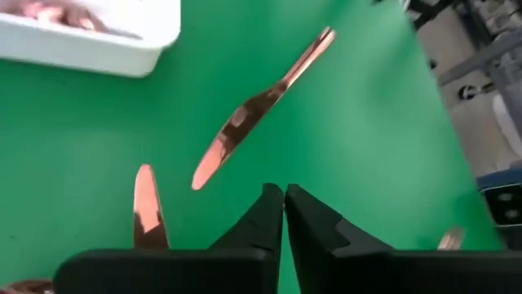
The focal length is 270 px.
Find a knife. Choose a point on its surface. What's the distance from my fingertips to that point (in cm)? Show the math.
Where the fingertips would meet: at (287, 196), depth ≈ 11.0 cm
Knife: at (249, 113), depth ≈ 21.6 cm
Forward = object depth - fingertip depth = 21.6 - 11.0 = 10.6 cm
Right of the fingertips ≈ -2.2 cm
Down from the fingertips ≈ -4.8 cm
Total distance = √(forward² + right² + down²) = √(10.6² + (-2.2)² + (-4.8)²) = 11.8 cm
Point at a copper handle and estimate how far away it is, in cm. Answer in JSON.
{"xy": [318, 47], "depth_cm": 28.2}
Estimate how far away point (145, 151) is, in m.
0.171
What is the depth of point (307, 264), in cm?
8.2
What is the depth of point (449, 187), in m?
0.295
